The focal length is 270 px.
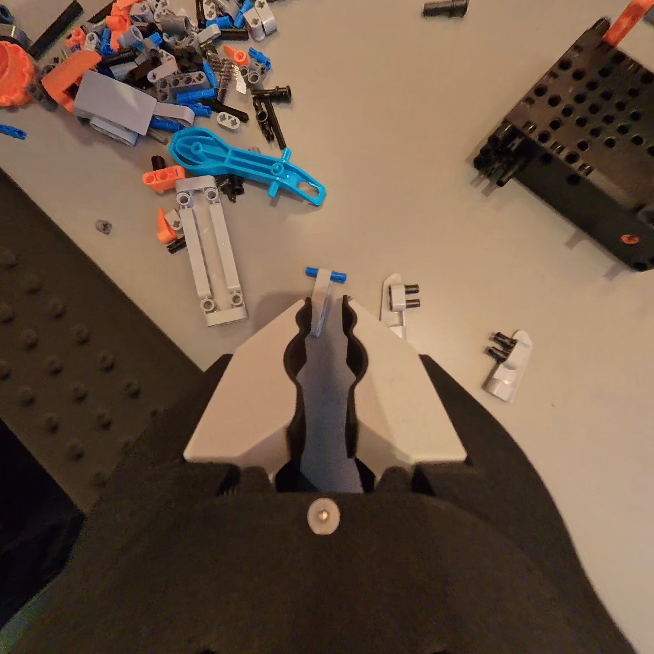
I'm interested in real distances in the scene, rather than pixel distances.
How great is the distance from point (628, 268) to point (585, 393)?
2.75 inches

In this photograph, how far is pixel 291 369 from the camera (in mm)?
97

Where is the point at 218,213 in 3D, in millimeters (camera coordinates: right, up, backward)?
(-64, 67, -162)

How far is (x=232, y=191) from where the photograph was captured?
0.165 m

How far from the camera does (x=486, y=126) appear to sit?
0.156m

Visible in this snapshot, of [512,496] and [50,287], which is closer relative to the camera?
[512,496]

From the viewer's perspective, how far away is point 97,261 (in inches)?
6.98

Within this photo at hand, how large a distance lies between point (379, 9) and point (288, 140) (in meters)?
0.094

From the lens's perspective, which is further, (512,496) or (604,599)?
(604,599)

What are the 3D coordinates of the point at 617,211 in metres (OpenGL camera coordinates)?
(0.136, 0.054, -0.128)

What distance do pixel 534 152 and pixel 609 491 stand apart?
0.177 meters

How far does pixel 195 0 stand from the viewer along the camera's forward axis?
6.95 inches

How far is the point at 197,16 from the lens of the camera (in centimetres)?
17.1

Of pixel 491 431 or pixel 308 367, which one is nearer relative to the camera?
pixel 491 431

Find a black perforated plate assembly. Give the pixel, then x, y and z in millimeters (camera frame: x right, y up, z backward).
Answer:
(580,141), at (119, 87, -129)

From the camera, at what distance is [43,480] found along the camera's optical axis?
20.7 cm

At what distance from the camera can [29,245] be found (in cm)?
16.3

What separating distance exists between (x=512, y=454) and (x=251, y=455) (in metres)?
0.061
